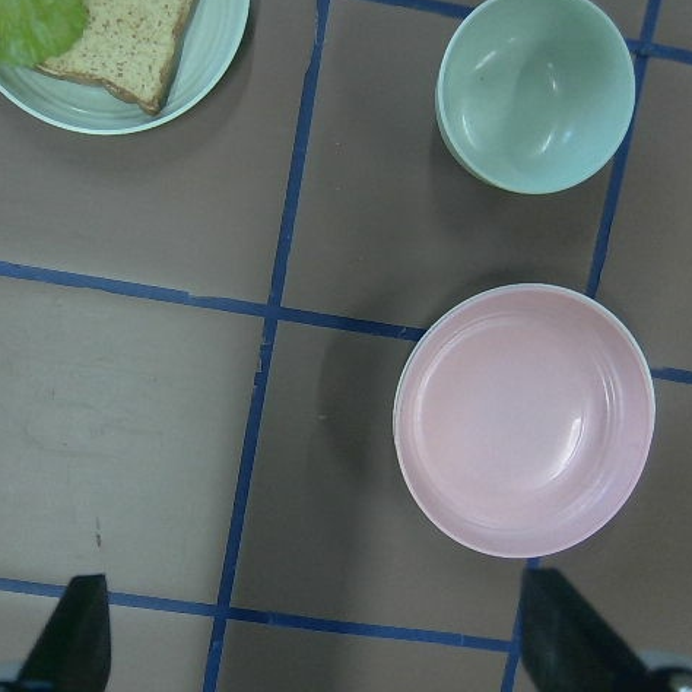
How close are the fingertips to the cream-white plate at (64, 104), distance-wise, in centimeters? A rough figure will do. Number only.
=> 42
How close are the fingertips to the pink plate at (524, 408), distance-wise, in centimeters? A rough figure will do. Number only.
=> 42
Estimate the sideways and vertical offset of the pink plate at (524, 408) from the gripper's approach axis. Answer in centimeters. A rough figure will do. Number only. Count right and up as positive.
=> (19, -3)
